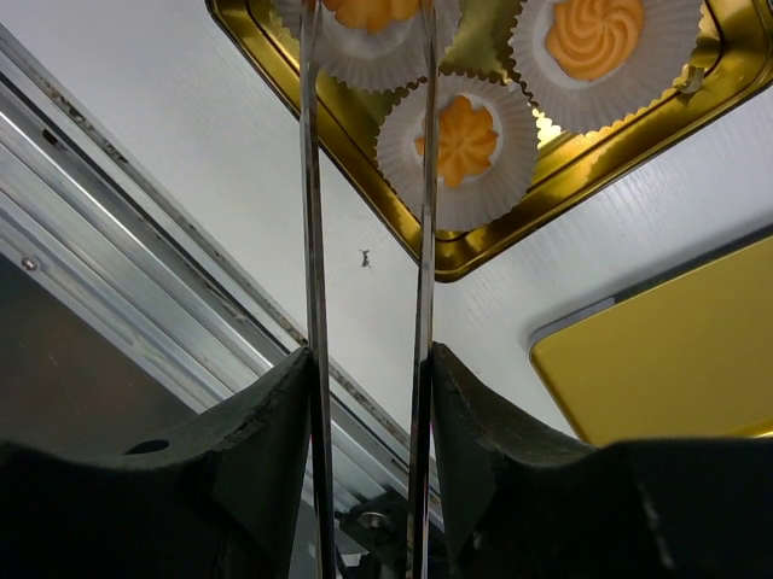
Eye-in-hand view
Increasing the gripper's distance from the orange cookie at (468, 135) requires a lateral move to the left.
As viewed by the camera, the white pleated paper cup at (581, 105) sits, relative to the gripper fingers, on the right.
